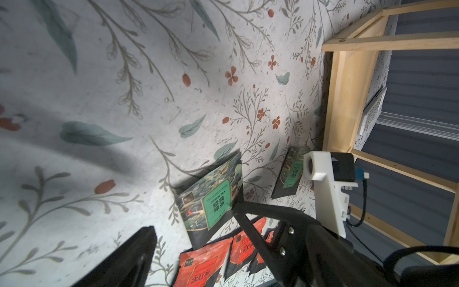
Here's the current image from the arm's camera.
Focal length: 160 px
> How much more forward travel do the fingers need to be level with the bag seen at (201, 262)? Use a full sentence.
To be level with the bag seen at (201, 262), the gripper must still advance 1.9 in.
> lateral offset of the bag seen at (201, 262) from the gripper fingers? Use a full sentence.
With respect to the gripper tips, the lateral displacement of the bag seen at (201, 262) is 1.3 in left.
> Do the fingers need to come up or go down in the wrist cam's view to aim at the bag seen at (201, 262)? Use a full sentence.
Going by the hand-eye camera, the hand must shift toward the bag seen at (201, 262) down.
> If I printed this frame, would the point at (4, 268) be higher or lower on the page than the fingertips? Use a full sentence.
In the frame, the point at (4, 268) appears lower than the fingertips.
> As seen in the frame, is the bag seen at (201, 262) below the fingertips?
Yes.
